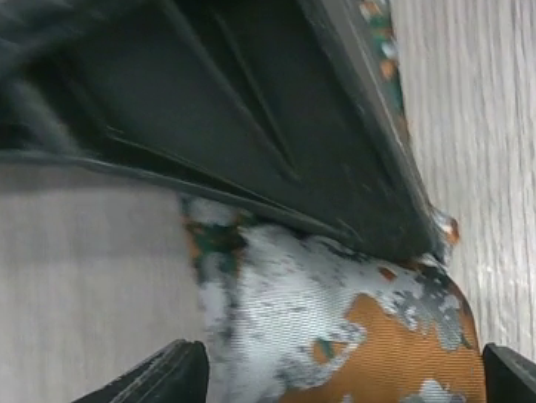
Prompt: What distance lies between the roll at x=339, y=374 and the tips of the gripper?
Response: approximately 2.4 centimetres

